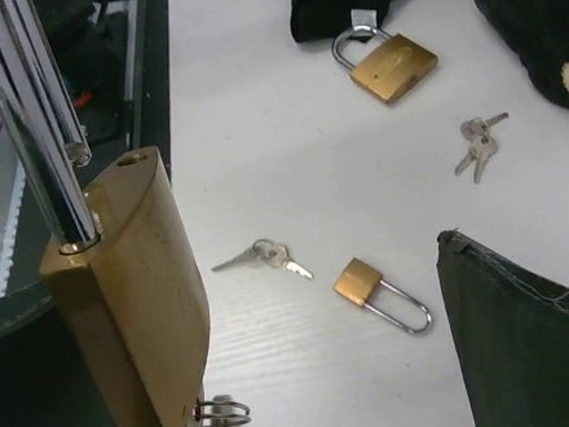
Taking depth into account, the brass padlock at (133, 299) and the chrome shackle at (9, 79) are two inches apart.
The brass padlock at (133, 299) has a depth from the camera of four inches.
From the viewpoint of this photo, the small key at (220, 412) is fourteen inches away.
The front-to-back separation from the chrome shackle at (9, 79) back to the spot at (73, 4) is fifteen inches.
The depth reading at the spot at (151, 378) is four inches.
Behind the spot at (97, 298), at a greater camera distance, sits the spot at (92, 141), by seventeen inches.
